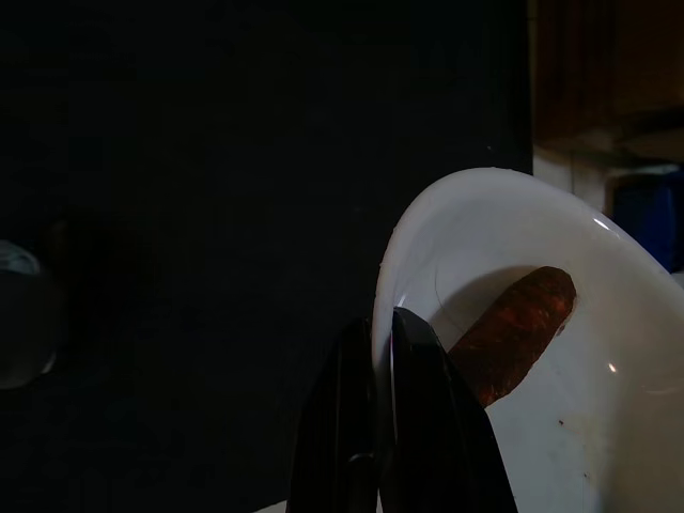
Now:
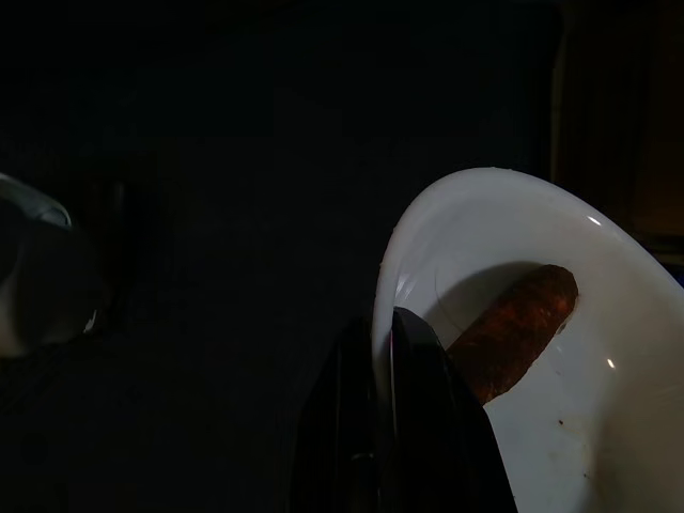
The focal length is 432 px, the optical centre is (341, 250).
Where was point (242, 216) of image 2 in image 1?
[227, 95]
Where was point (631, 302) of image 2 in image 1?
moved
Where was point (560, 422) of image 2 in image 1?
moved
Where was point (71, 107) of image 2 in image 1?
out of view
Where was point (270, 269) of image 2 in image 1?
[258, 150]
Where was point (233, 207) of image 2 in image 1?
[219, 86]
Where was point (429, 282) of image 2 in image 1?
moved
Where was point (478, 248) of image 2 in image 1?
moved
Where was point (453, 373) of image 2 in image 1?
on the gripper
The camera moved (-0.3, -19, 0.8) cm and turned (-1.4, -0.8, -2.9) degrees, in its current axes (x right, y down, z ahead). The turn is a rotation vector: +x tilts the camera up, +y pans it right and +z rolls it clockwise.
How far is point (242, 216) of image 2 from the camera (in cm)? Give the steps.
In image 1: (227, 95)
Lens distortion: small
With the camera's turn undone = (227, 95) rotated by (1.4, 0.8, 2.9) degrees = (241, 78)
Disparity in y = 78 - 216 = -138 px
Pixels from centre = 78 - 250 = -172 px
Depth = (focal length · move down - pixels from centre · move ahead) / disparity = (432 · (-19) - (-172) · 0.8) / (-138) = (-8208 - (-137.6)) / (-138) = -8070.4 / (-138) = 58.5 cm
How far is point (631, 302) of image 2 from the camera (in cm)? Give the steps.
In image 1: it moved, so can't triangulate
Depth by eye ≈ 16.1 cm
